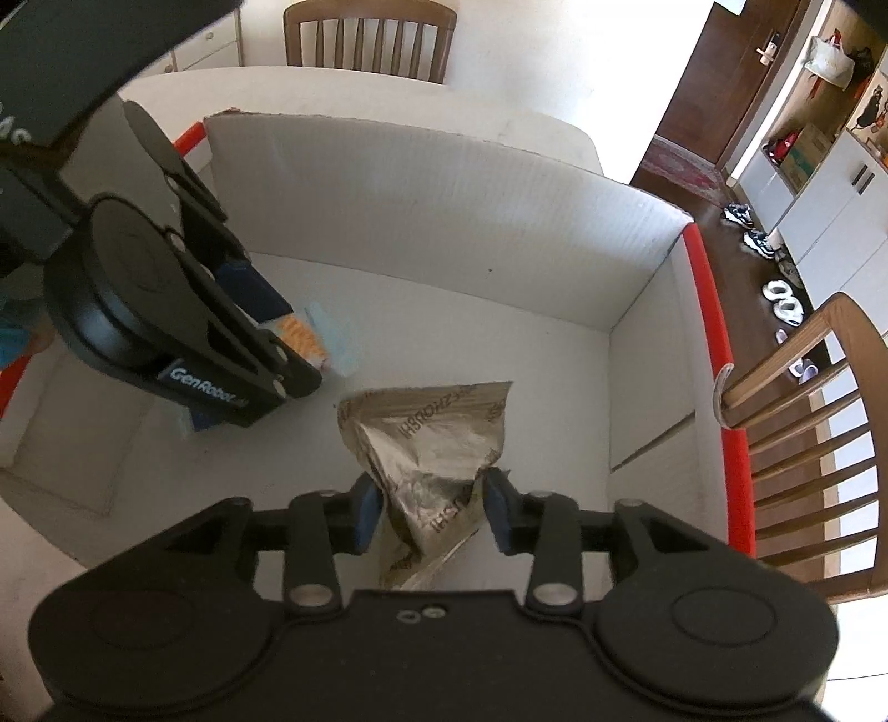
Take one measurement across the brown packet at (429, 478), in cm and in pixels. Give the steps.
Real span: about 6.5 cm
Endpoints: (424, 388), (435, 573)
Span in the image = sqrt((435 - 424)^2 + (573 - 388)^2) = 185 px
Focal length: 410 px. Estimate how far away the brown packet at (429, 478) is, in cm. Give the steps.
Distance from the camera = focal length * real span / span in the image = 410 * 6.5 / 185 = 14.4 cm
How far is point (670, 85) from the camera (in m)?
0.77
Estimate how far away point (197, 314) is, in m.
0.10
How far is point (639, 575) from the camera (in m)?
0.06
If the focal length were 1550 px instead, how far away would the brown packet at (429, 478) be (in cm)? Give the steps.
Distance from the camera = focal length * real span / span in the image = 1550 * 6.5 / 185 = 54.5 cm
